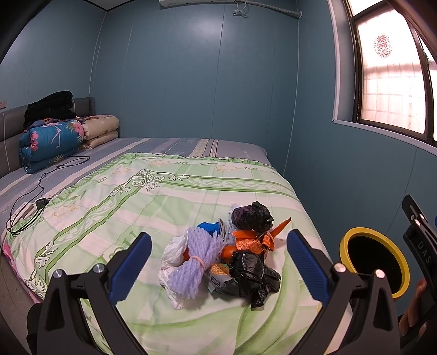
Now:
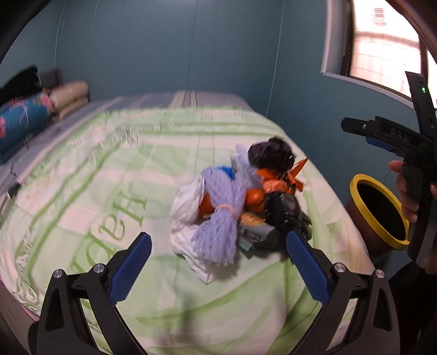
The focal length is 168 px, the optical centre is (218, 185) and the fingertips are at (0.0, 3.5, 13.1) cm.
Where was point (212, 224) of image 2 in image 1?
[182, 268]
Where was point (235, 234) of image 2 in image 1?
[199, 278]
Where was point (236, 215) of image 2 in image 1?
[206, 265]
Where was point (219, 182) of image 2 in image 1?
[197, 239]
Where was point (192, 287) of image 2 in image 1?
[165, 310]
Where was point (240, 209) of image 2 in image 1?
[211, 260]
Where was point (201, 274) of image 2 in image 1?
[173, 302]
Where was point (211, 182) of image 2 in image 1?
[191, 238]
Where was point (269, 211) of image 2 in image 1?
[233, 265]
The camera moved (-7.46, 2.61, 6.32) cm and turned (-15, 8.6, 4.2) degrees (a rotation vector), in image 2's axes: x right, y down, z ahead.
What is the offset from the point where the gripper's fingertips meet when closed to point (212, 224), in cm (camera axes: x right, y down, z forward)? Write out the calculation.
In image 1: (182, 268)
Lens distortion: large, but it has little effect on this depth
With the camera's turn undone = (182, 268) rotated by (15, -8.6, -4.2) degrees = (163, 224)
Shift in x = 163 - 212 = -49 px
Pixels from centre = 163 - 218 = -55 px
Depth = (focal length · move right - pixels from centre · move ahead) / shift = (168 · (-7.46) - (-55) · 6.32) / (-49) = (-1253.28 - (-347.6)) / (-49) = -905.68 / (-49) = 18.5 cm
Right of the camera = (x - centre x) · depth / focal length = (212 - 218) · 18.5 / 168 = -0.7 cm
Down from the camera = (y - centre y) · depth / focal length = (224 - 185) · 18.5 / 168 = 4.3 cm
From the fingertips = (right, down, depth) - fingertips = (-0.7, 4.3, 18.5) - (0.0, 3.5, 13.1) = (-0.7, 0.8, 5.4) cm
If I closed now, would that point be between the fingertips? no
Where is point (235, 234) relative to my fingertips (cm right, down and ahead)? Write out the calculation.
In image 1: (199, 278)
Lens distortion: large, but it has little effect on this depth
With the camera's turn undone = (199, 278) rotated by (15, -8.6, -4.2) degrees = (181, 230)
Shift in x = 181 - 235 = -54 px
Pixels from centre = 181 - 218 = -37 px
Depth = (focal length · move right - pixels from centre · move ahead) / shift = (168 · (-7.46) - (-37) · 6.32) / (-54) = (-1253.28 - (-233.84)) / (-54) = -1019.44 / (-54) = 18.9 cm
Right of the camera ≈ 1.9 cm
Down from the camera ≈ 5.7 cm
From the fingertips = (right, down, depth) - fingertips = (1.9, 5.7, 18.9) - (0.0, 3.5, 13.1) = (1.9, 2.2, 5.8) cm
If I closed now, would that point be between the fingertips? no
